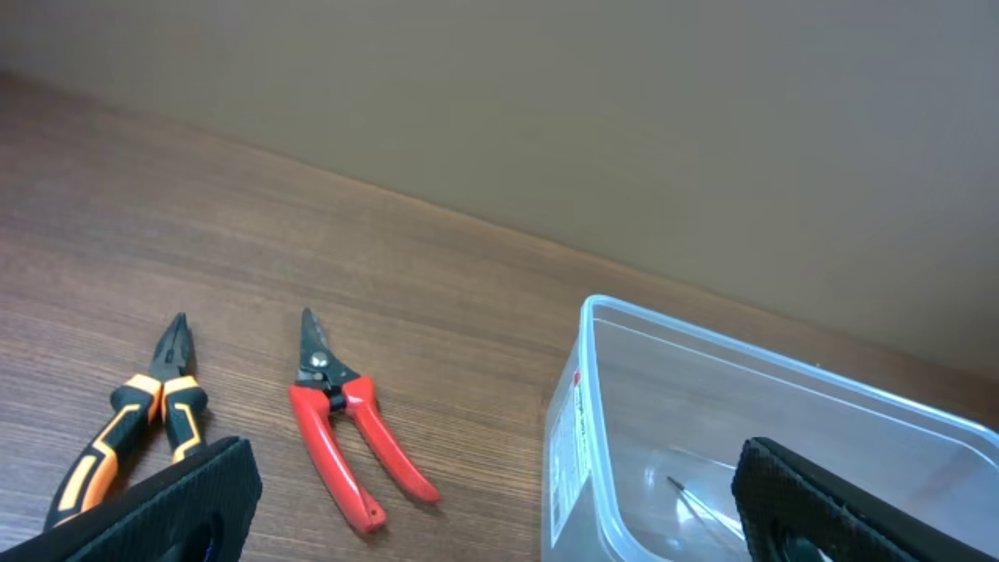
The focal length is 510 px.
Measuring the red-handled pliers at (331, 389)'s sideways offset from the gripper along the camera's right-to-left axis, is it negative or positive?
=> positive
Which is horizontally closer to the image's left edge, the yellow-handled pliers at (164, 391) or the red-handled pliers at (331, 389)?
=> the yellow-handled pliers
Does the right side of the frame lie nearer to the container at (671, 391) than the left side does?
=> yes
